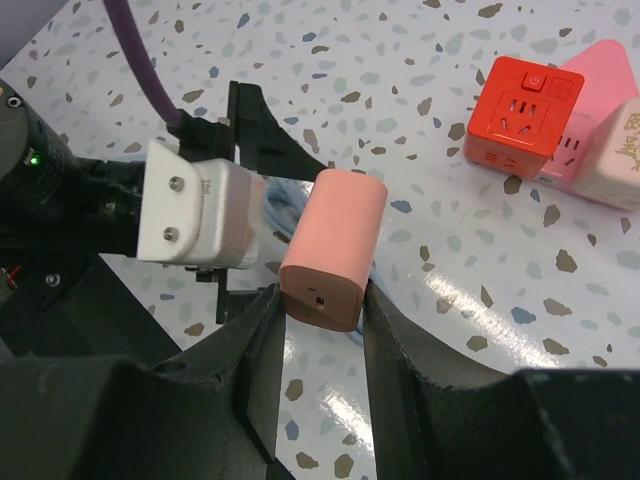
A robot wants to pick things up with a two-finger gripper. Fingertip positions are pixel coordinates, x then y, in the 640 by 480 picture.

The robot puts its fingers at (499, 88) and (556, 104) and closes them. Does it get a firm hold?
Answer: No

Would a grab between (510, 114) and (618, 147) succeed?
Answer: No

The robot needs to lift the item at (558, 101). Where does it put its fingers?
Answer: [[461, 108], [573, 140]]

